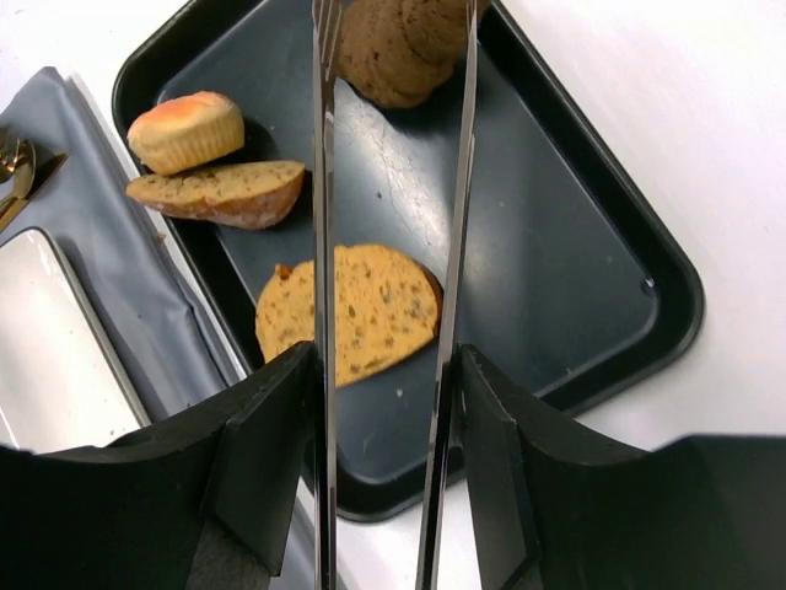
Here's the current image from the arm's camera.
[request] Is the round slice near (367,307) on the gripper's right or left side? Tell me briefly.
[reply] Left, I think.
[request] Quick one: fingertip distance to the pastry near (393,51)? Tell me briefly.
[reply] My estimate: 6.6 in.
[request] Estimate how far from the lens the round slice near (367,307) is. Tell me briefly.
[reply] Maybe 10.8 in.
